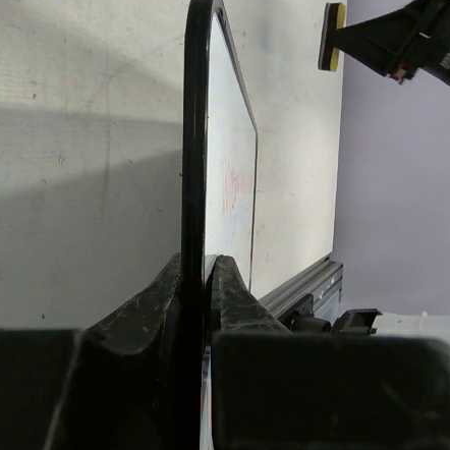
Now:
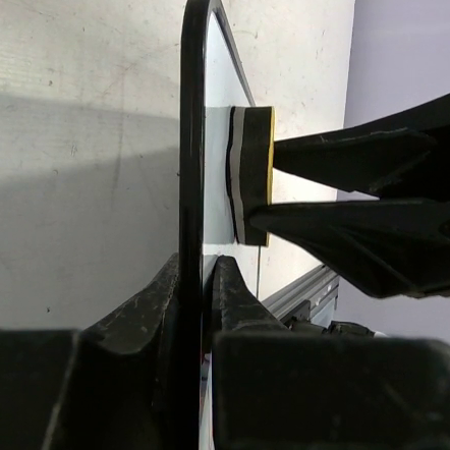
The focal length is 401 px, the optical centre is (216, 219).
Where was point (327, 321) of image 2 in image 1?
[331, 313]
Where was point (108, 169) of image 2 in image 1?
[97, 176]
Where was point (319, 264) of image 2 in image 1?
[321, 257]
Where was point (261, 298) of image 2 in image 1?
[259, 297]
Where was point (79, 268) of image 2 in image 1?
[72, 274]
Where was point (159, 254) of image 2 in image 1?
[153, 256]
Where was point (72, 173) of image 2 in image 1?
[61, 182]
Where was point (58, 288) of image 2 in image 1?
[52, 295]
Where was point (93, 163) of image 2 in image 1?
[81, 171]
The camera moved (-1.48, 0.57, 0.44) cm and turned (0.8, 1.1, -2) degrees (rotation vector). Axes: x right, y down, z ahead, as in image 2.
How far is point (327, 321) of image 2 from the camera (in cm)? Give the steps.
Same point in image 1: (331, 313)
Lens distortion: small
Corrected for the turn = (331, 313) rotated by (-0.8, -1.1, 2) degrees = (320, 322)
Parallax in x = 320 - 327 = -7 px, too small to triangulate
Depth: about 88.8 cm
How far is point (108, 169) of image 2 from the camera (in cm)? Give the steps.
Same point in image 1: (97, 176)
Lens distortion: small
Corrected for the turn = (97, 176) rotated by (-0.8, -1.1, 2) degrees = (90, 177)
Parallax in x = 90 - 108 = -18 px
Pixels from centre = 90 - 216 = -126 px
Depth = (focal length * move right - pixels from centre * move ahead) / parallax = (401 * (-1.48) - (-126) * 0.44) / (-18) = (-593.48 - (-55.44)) / (-18) = -538.04 / (-18) = 29.9 cm
